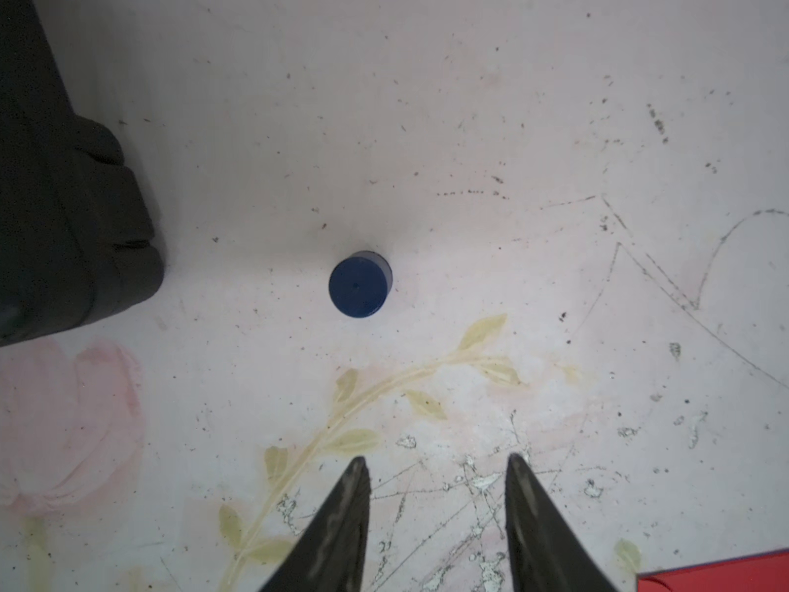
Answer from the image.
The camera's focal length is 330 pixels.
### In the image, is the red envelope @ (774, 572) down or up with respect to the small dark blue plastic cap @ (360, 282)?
Down.

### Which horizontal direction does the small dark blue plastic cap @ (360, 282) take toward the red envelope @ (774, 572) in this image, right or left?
Right.

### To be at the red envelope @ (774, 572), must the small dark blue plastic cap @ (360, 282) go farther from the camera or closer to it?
Farther.

